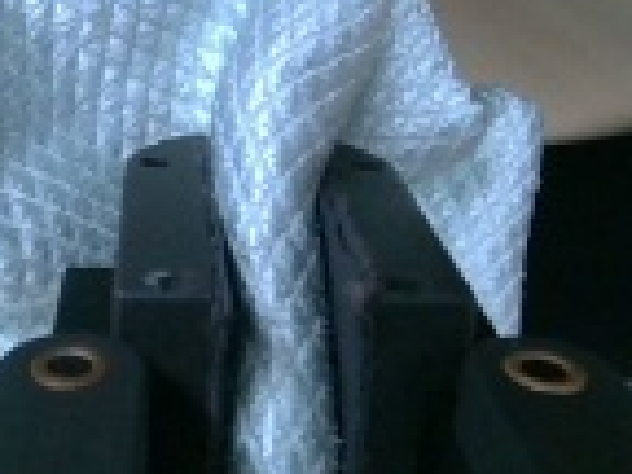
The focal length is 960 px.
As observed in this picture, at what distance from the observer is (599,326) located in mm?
119

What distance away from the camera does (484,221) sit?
11.2cm

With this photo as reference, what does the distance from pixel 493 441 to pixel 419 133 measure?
5.5 centimetres

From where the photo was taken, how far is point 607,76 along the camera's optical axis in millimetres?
163

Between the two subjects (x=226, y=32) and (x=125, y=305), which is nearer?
(x=125, y=305)

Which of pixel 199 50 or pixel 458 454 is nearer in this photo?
pixel 458 454

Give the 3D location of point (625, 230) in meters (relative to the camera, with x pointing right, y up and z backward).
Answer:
(0.041, 0.001, -0.138)

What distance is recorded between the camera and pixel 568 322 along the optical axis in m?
0.119

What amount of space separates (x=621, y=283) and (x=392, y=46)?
0.041m

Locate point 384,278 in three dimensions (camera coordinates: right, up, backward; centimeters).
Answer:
(0.5, -0.3, -7.5)

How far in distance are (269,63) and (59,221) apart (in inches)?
1.14

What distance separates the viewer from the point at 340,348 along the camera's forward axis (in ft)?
0.271

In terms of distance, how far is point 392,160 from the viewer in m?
0.113

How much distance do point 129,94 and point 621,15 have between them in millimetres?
100

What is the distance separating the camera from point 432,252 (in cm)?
8.0

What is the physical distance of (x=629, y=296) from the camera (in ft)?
0.406

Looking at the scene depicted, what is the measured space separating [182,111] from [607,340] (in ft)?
0.181

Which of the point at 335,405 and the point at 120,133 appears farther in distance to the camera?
the point at 120,133

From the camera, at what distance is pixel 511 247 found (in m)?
0.112

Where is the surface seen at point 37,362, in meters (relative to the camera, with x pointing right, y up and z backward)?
(-0.020, -0.009, -0.067)
